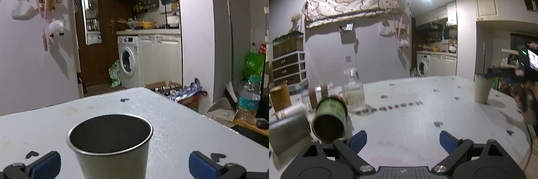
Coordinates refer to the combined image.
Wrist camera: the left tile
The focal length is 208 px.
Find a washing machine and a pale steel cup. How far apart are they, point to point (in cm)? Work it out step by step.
Washing machine: pixel (128, 64), depth ≈ 297.2 cm
Pale steel cup: pixel (111, 159), depth ≈ 16.5 cm
Difference in the image plane ≈ 59.3 cm
Depth difference = 297.2 - 16.5 = 280.7 cm
Straight-line distance = √(difference in the image plane² + depth difference²) = √(59.3² + 280.7²) = 286.9 cm
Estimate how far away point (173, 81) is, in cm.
215.2
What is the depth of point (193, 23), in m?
1.642
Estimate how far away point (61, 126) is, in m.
0.451
